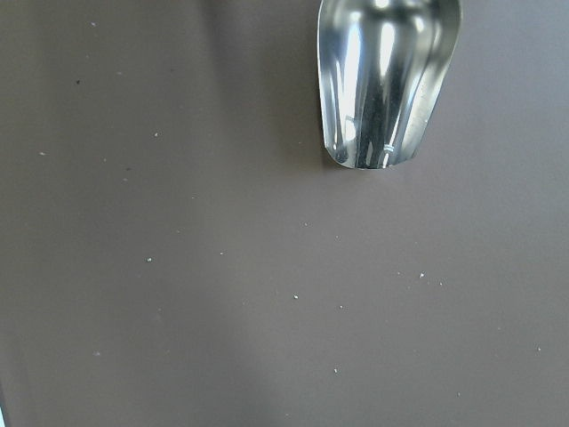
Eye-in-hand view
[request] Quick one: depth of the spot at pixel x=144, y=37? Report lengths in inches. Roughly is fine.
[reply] 12
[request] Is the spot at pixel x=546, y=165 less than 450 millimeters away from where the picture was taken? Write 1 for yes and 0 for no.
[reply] 1
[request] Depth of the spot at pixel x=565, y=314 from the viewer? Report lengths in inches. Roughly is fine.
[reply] 14
